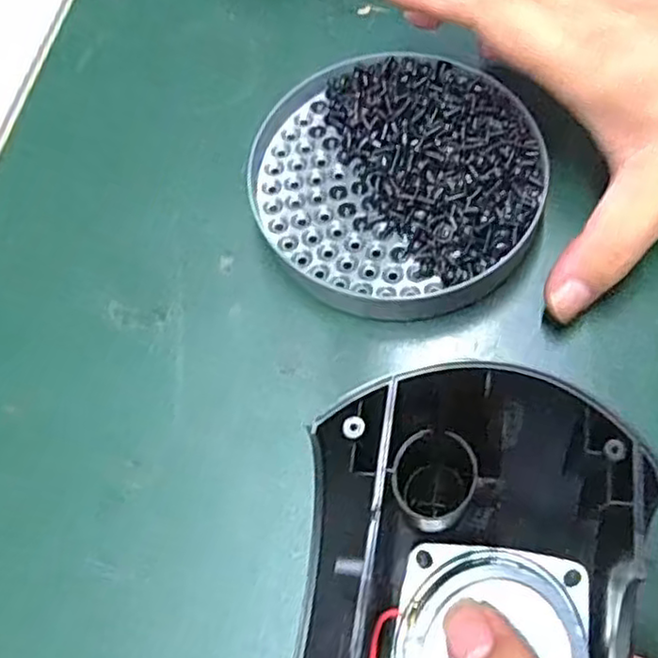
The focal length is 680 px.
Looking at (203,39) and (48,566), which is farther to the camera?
(203,39)

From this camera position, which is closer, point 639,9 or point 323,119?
point 639,9

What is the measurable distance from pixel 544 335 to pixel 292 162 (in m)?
0.122

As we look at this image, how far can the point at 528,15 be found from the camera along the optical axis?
21.7cm

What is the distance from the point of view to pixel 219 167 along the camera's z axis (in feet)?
0.960

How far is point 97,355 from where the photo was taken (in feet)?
0.884

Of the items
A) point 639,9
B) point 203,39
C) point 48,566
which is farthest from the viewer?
point 203,39

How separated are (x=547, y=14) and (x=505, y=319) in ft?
0.370

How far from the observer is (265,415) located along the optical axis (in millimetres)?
252

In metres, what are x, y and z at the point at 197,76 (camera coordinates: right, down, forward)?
(-0.056, -0.115, 0.312)

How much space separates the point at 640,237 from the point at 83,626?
8.51 inches

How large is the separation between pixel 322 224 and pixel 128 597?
0.445 feet

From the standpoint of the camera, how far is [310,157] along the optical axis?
276 mm

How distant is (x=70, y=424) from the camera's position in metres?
0.262

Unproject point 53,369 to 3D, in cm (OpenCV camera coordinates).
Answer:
(-9.1, 1.1, 27.0)

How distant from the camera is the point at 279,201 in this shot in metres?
0.271

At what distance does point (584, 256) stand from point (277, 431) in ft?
0.405

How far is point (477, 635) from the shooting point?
0.527 ft

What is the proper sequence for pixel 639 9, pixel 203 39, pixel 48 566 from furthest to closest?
pixel 203 39 → pixel 48 566 → pixel 639 9

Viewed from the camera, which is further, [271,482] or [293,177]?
[293,177]

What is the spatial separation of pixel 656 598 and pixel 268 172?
0.677ft

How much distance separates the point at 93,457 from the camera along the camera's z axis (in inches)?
10.15

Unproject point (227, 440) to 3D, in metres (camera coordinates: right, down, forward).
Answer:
(-0.031, 0.036, 0.251)
